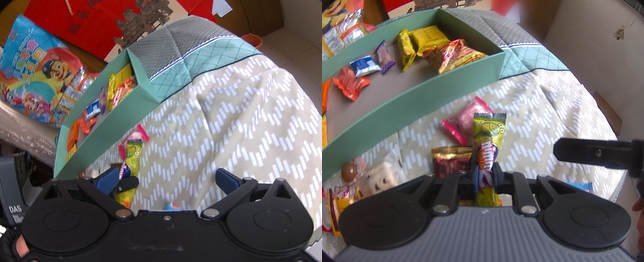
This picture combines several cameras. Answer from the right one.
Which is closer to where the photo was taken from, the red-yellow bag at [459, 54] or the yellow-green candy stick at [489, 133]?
I'd say the yellow-green candy stick.

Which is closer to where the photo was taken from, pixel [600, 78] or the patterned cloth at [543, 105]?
I'd say the patterned cloth at [543, 105].

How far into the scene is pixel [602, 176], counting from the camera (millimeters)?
It's about 185 mm away.

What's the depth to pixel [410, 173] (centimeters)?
Somewhere near 15.9 cm.

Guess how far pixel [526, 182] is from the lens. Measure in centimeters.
Somewhere near 8.9 cm.

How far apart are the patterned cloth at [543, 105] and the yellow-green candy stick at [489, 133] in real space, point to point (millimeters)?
Just about 124 mm.

